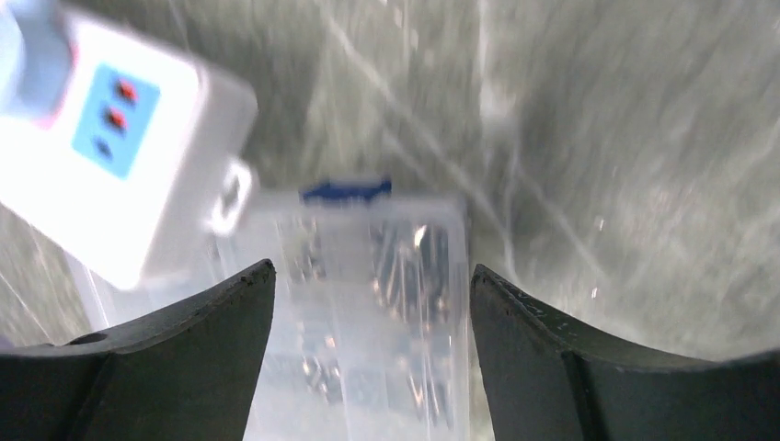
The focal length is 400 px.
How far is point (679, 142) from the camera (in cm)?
13.3
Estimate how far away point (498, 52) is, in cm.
14.3
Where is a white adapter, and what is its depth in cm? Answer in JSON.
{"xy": [125, 176], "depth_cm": 13.5}
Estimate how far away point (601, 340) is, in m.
0.080
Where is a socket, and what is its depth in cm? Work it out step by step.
Pixel: (118, 114)
Endpoints: (95, 162), (132, 75)
Size in the image = √((132 - 95)² + (162 - 75)²) = 95 px
True size ≈ 3.3 cm
Distance from the camera = focal length × true size / size in the image = 400 × 3.3 / 95 = 13.9 cm
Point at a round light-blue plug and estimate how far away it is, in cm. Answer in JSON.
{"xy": [36, 57], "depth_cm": 12.8}
